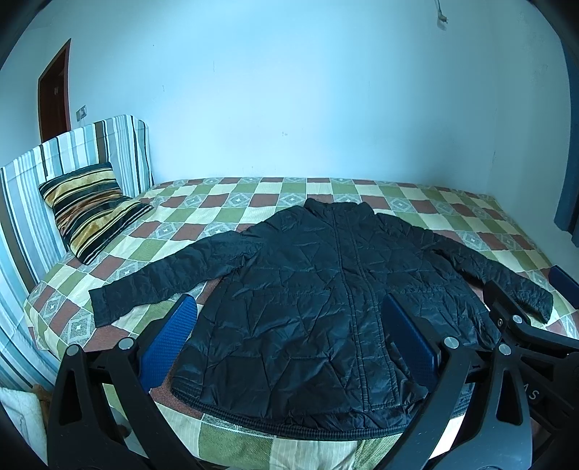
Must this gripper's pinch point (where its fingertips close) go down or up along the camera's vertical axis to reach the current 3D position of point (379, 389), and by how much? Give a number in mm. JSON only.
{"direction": "down", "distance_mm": 158}

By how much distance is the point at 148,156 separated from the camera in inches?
39.68

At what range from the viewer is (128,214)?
2.251 ft

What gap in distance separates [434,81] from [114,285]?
1321mm

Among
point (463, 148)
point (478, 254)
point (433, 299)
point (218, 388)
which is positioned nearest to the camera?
point (218, 388)

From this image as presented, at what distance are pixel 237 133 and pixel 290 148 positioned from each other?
0.250m

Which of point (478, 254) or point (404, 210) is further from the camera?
point (404, 210)

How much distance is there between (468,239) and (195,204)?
952mm

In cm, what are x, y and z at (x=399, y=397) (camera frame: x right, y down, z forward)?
(13.6, 20.2, 19.6)

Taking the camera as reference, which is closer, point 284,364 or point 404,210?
point 284,364

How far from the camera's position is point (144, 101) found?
848mm

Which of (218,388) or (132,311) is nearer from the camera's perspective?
(218,388)

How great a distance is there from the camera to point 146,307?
36.3 centimetres

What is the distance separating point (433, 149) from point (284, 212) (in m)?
0.764

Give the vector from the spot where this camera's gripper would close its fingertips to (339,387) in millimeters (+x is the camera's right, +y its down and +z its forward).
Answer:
(61, 153, 93)

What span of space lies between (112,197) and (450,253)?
1.156m

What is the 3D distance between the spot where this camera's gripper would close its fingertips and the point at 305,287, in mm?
260

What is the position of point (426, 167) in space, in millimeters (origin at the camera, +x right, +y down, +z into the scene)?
(630, -308, 861)

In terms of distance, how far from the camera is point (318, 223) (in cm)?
59.2

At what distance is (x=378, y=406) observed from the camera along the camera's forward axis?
7.58 inches

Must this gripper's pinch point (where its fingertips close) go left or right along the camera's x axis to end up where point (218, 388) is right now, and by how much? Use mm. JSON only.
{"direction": "left", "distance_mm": 91}

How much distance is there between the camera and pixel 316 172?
3.157ft

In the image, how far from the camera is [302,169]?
964 millimetres

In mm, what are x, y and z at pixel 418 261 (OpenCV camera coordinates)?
(296, 62, 450)

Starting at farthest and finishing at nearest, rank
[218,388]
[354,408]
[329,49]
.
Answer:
1. [329,49]
2. [218,388]
3. [354,408]

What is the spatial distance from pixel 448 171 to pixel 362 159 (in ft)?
1.465

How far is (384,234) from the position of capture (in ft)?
1.809
